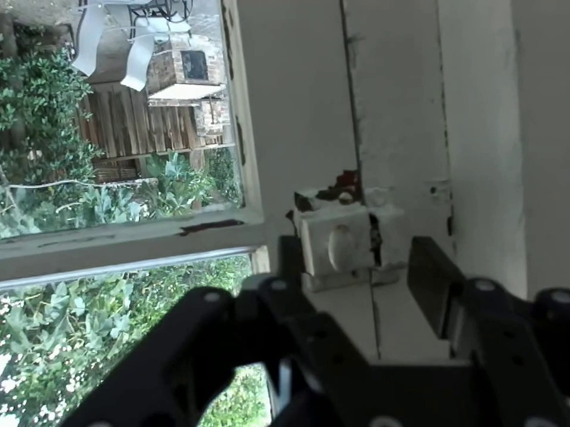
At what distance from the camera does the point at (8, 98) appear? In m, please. 4.08 m
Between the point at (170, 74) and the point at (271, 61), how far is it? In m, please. 4.66 m
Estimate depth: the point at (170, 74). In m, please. 4.49 m
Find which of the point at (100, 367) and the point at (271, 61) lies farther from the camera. the point at (100, 367)
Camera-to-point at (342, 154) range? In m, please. 0.20 m
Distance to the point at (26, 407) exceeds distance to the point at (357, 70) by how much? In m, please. 2.87 m
